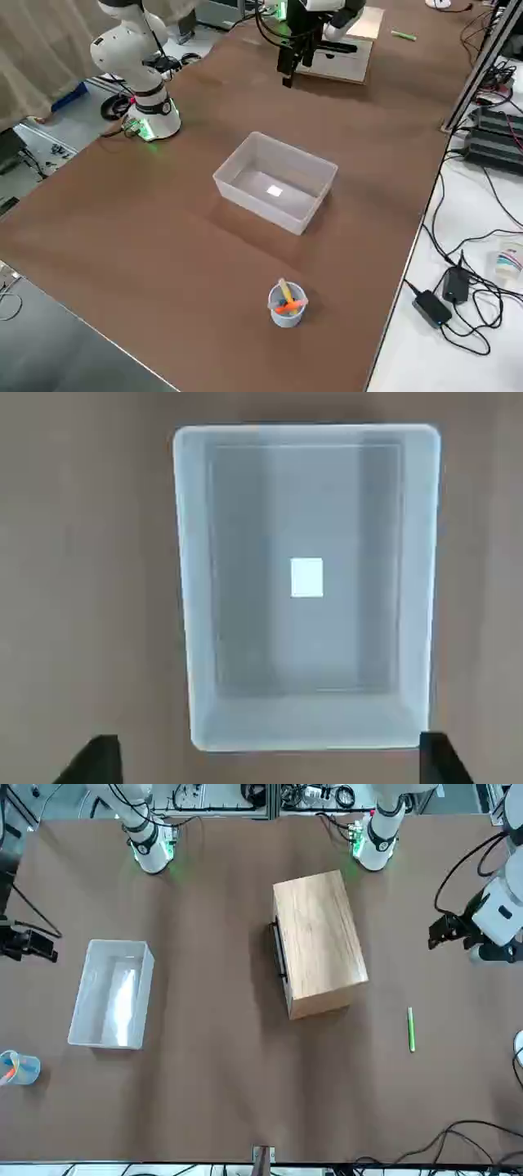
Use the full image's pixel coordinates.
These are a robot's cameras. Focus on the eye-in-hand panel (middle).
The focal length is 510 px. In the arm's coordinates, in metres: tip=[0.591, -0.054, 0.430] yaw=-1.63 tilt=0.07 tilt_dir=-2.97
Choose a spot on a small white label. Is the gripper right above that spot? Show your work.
Small white label: pixel (307, 576)
Where the gripper would land: (290, 539)
Gap right in the picture ~ 0.020 m
Gap up in the picture ~ -0.044 m
Picture right, in the arm's axes = (cos(yaw), sin(yaw)) = (cos(-1.63), sin(-1.63)) = (-0.059, -0.998)
Picture up, in the arm's axes = (-sin(yaw), cos(yaw)) = (0.998, -0.059)
Move = gap right * picture right + gap up * picture up = 0.020 * (-0.059, -0.998) + (-0.044) * (0.998, -0.059) = (-0.045, -0.017) m
Goal = tip + move = (0.591, -0.054) + (-0.045, -0.017) = (0.546, -0.071) m
Length of the move = sqrt((-0.045)**2 + (-0.017)**2) = 0.048 m
Lined up (within 0.02 m)? 0.048 >= 0.02, so no
